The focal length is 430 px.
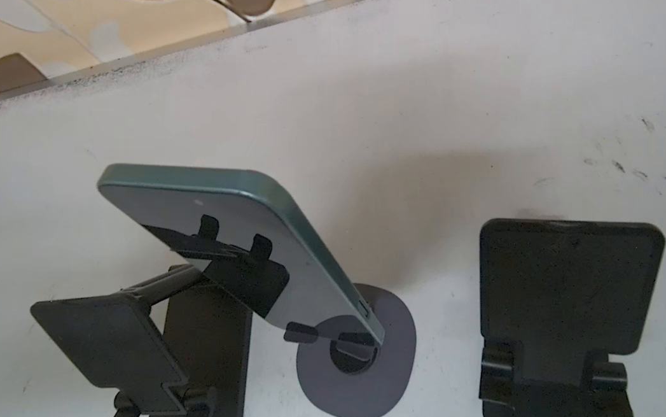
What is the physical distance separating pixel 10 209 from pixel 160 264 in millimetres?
209

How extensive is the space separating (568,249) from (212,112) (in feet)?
1.16

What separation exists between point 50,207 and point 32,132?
0.11m

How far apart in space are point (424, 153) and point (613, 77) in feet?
0.49

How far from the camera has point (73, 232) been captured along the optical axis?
42.8 cm

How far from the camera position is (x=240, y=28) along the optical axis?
1.597 feet

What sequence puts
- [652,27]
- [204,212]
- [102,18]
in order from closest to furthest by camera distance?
[204,212] < [652,27] < [102,18]

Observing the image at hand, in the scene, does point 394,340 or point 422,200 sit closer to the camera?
point 394,340

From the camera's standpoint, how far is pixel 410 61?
0.37 meters

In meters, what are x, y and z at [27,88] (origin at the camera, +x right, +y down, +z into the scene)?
(-0.379, -0.141, 0.573)

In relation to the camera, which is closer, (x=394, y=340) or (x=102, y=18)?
(x=394, y=340)

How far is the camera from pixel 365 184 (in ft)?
1.12

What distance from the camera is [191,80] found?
456 mm

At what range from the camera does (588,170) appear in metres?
0.28

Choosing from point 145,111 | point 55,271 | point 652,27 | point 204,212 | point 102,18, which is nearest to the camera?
point 204,212

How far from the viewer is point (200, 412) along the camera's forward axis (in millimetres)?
274

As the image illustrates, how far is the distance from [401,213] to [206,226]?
19.4cm

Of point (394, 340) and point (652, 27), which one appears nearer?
point (394, 340)

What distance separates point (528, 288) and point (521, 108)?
184 millimetres

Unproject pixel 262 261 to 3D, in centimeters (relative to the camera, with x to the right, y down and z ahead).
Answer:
(-2.6, 1.9, 16.7)

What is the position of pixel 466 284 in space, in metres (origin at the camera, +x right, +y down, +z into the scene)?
(0.092, 0.048, 0.284)

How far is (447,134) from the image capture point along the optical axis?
332 millimetres

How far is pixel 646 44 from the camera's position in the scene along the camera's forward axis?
303 millimetres
